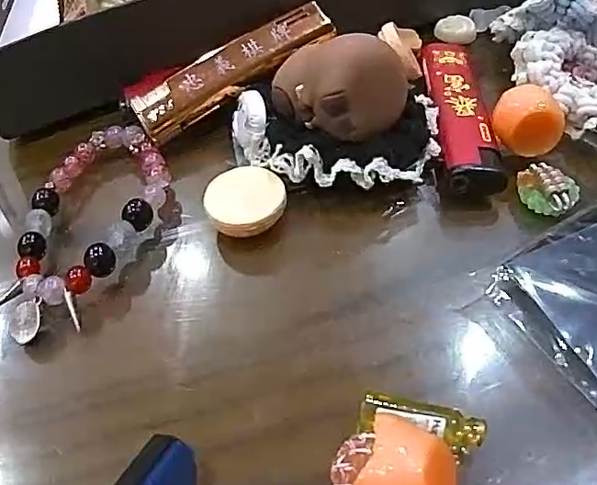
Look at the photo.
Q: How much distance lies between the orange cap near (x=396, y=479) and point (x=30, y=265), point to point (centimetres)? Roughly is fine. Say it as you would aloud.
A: Thirteen centimetres.
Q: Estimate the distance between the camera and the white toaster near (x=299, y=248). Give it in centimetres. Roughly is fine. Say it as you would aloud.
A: White toaster not visible.
